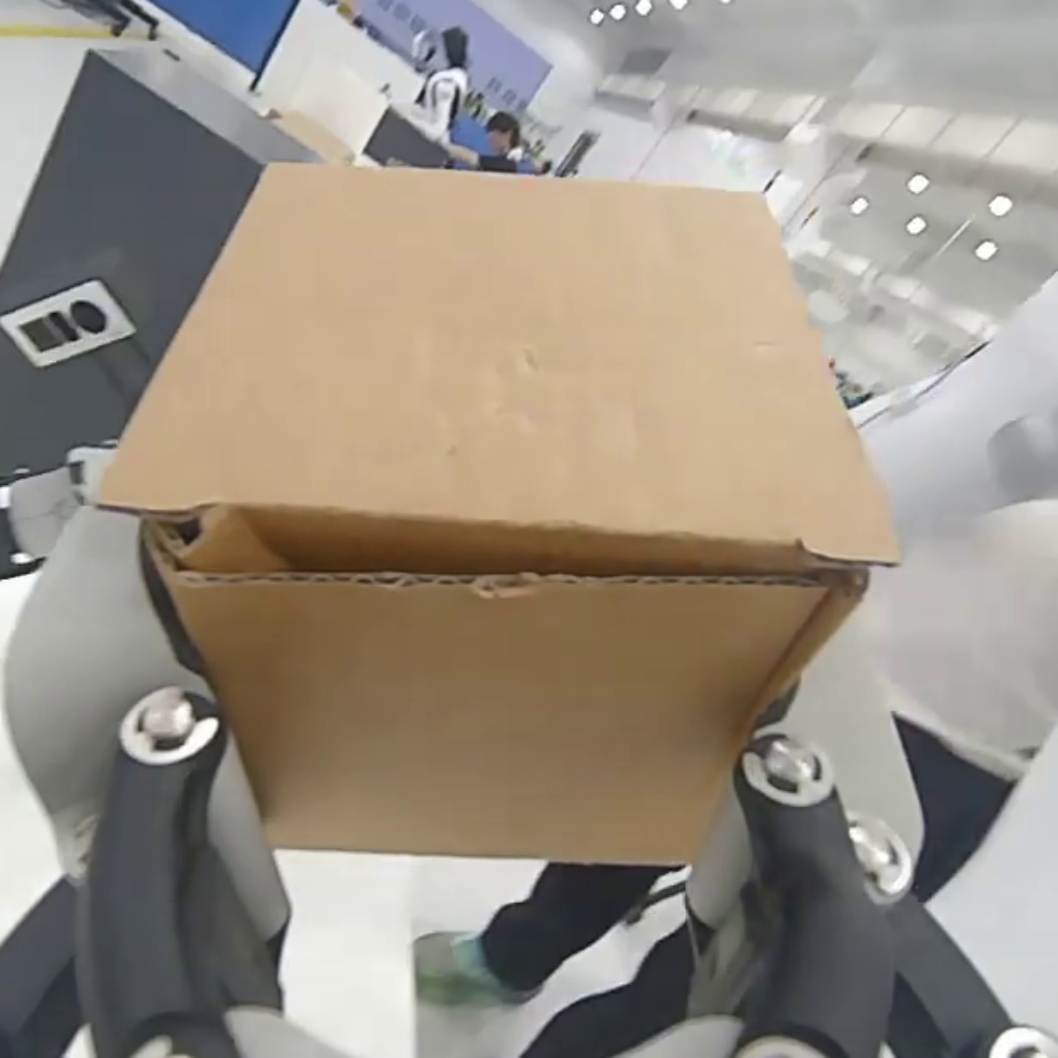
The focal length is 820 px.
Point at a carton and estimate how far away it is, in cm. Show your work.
Location: (494, 470)
Endpoints: (99, 502), (888, 528)
Span in pixels = √((888 − 99)² + (528 − 502)²) = 789 px
Real span ≈ 8.4 cm
Depth = focal length × real span ÷ span in pixels = 820 × 8.4 ÷ 789 = 8.7 cm
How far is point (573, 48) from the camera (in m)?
7.369
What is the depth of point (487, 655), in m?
0.097
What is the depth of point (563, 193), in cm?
13.0
